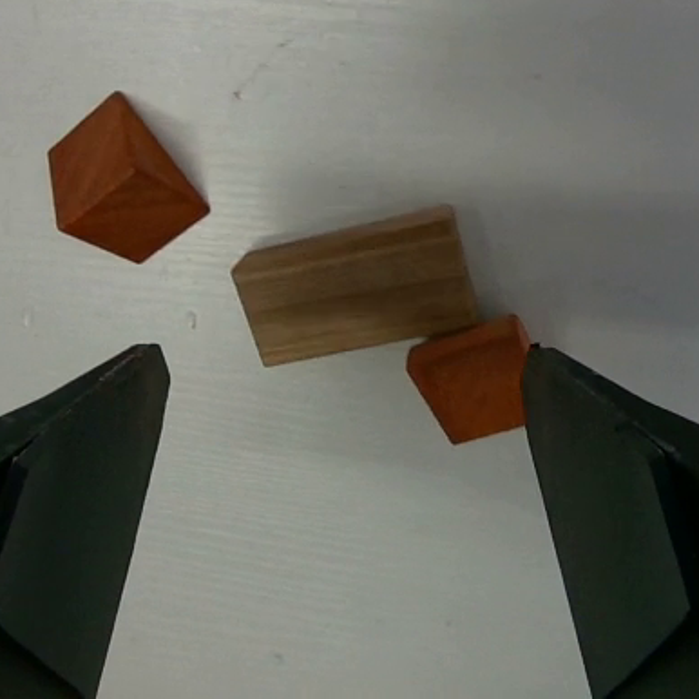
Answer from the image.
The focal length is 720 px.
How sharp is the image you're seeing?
Fairly sharp, slightly grainy
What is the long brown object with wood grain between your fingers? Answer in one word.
Block
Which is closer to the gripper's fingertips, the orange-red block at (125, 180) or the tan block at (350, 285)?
The tan block.
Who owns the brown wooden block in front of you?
I can't tell who owns it from the photo.
